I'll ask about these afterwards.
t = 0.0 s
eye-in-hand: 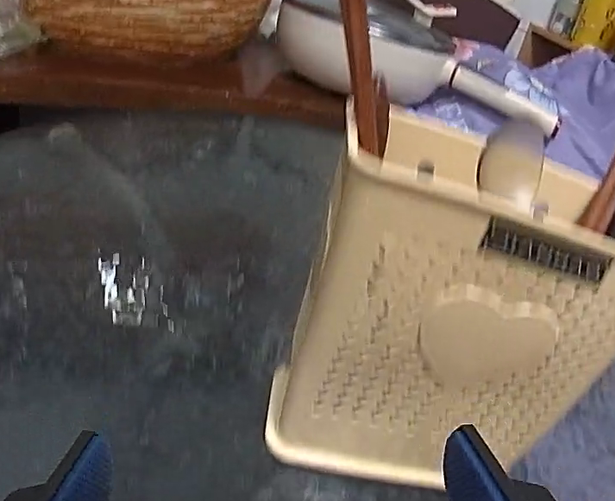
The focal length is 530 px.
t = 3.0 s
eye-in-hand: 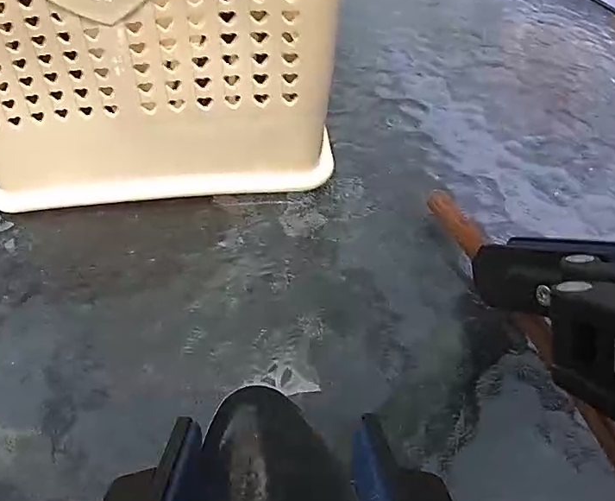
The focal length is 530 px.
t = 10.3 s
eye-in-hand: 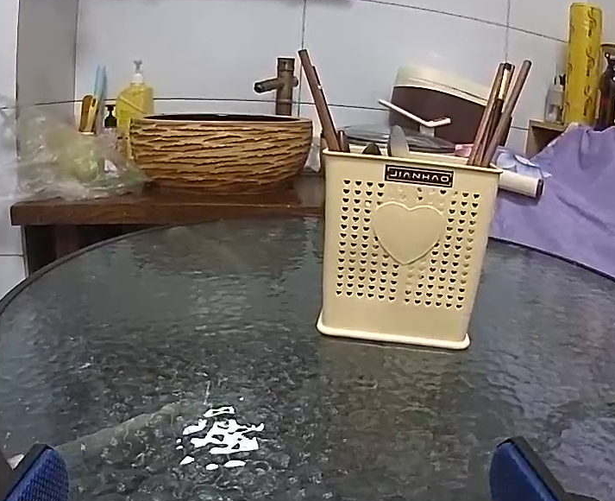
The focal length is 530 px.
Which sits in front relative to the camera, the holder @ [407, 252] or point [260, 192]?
holder @ [407, 252]
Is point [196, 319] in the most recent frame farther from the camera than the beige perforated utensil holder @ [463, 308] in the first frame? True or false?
True
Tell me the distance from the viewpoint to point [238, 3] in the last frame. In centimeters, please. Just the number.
125.9
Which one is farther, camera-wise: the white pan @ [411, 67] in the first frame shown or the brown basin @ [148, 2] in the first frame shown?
white pan
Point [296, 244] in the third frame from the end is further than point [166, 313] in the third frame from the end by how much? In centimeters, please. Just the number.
10.2
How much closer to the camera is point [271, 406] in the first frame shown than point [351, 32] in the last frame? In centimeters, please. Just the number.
106.3
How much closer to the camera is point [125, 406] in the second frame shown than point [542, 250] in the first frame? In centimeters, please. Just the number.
3.5
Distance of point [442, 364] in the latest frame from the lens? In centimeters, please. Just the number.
41.3
